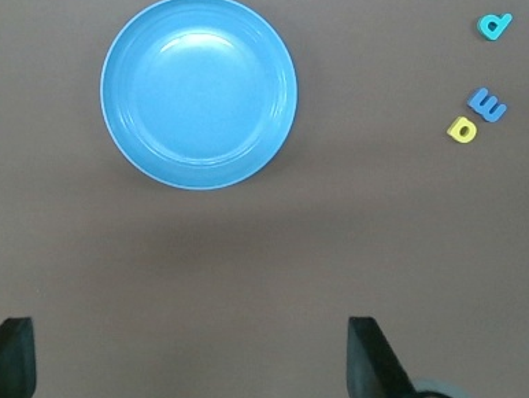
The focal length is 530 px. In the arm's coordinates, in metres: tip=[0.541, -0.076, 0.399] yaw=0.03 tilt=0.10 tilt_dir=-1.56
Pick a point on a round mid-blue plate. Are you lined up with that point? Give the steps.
Round mid-blue plate: at (199, 88)
Where the gripper would land: (217, 116)
Gap right in the image ≈ -0.018 m
Gap up in the image ≈ 0.030 m
Image right, in the arm's axes = (cos(yaw), sin(yaw)) = (cos(0.03), sin(0.03)) = (1.000, 0.030)
Image up, in the arm's axes = (-sin(yaw), cos(yaw)) = (-0.030, 1.000)
Move = gap right * image right + gap up * image up = -0.018 * (1.000, 0.030) + 0.030 * (-0.030, 1.000) = (-0.019, 0.029) m
Goal = tip + move = (0.541, -0.076) + (-0.019, 0.029) = (0.522, -0.047) m
Distance to move = sqrt((-0.019)^2 + 0.029^2) = 0.035 m
Lined up (within 0.02 m)? 0.035 >= 0.02, so no
